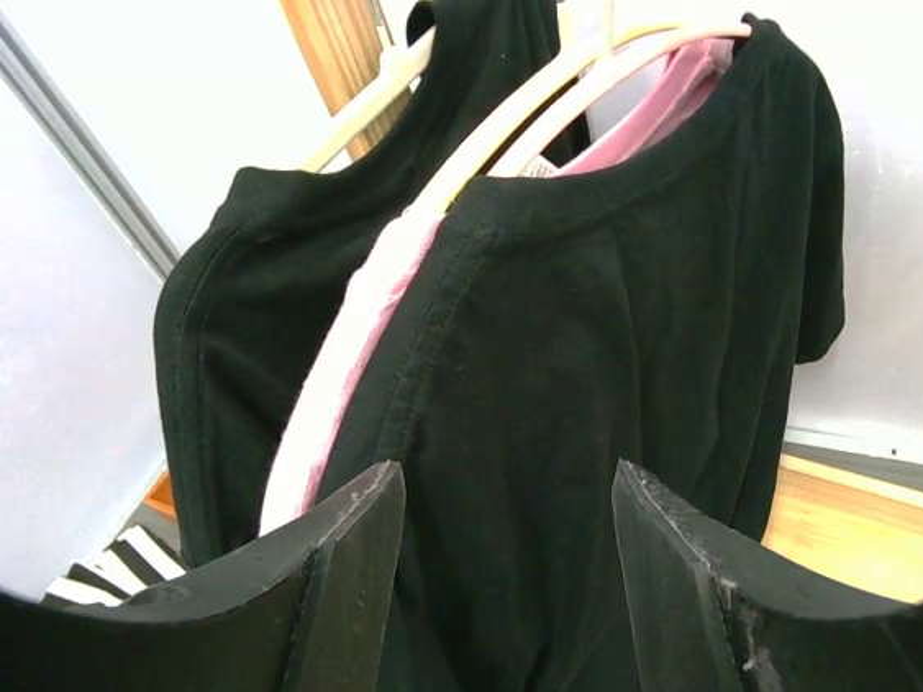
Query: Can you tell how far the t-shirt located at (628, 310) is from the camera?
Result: about 28.8 centimeters
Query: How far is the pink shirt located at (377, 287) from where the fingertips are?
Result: about 9.4 centimeters
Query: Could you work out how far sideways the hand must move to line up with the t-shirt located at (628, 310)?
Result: 5.2 centimeters to the right
